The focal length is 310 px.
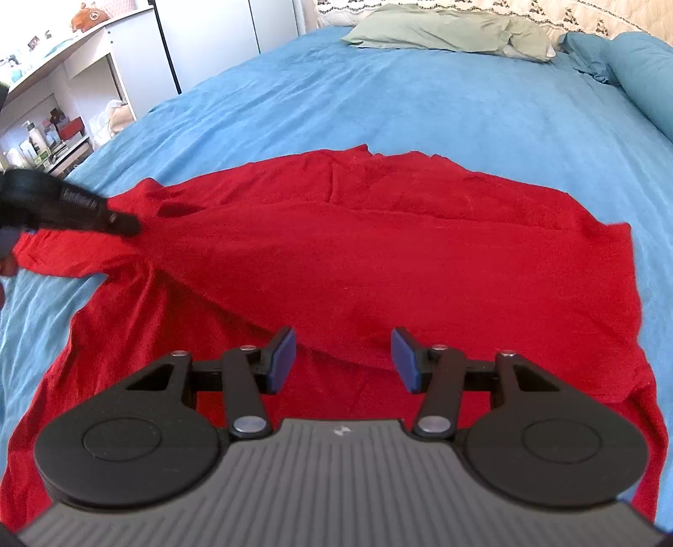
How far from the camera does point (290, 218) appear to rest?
0.189 metres

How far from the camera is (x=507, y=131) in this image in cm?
27.8

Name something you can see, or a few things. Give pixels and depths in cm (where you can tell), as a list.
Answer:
- pale green cloth (442,30): 66.1 cm
- blue sheet (378,97)
- blue pillow (643,71)

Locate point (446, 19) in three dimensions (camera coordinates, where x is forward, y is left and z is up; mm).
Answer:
(659, -303, 725)

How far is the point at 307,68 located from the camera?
0.589 meters

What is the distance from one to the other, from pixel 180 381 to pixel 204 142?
36.5 centimetres

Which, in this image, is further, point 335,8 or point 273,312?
point 335,8

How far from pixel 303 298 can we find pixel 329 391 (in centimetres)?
4.8

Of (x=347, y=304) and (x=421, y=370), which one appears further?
(x=347, y=304)

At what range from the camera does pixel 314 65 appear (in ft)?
1.977

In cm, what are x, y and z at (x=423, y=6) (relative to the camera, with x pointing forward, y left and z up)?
(85.8, -31.6, 101.5)

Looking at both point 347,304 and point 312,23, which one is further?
point 312,23

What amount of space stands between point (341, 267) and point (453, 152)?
6.68 inches

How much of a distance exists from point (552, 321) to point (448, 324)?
55 millimetres

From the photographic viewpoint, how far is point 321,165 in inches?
10.48

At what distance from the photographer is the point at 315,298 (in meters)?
0.153

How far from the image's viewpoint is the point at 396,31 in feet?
2.322

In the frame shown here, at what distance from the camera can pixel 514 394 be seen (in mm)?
64
